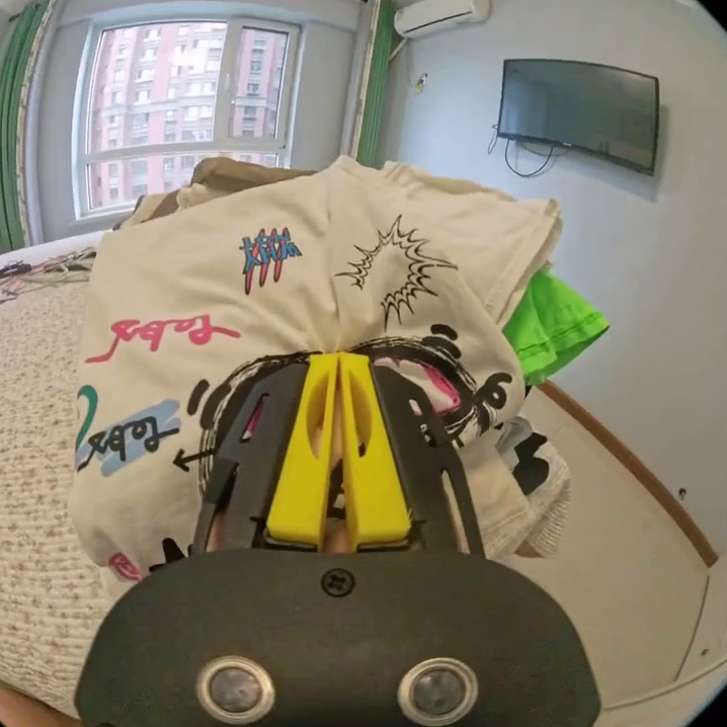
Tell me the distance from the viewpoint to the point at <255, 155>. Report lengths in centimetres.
roughly 241 centimeters
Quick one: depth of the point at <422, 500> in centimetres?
roughly 7 centimeters
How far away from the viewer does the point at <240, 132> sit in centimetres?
roughly 216 centimeters
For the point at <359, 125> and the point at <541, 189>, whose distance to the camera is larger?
the point at <359, 125>
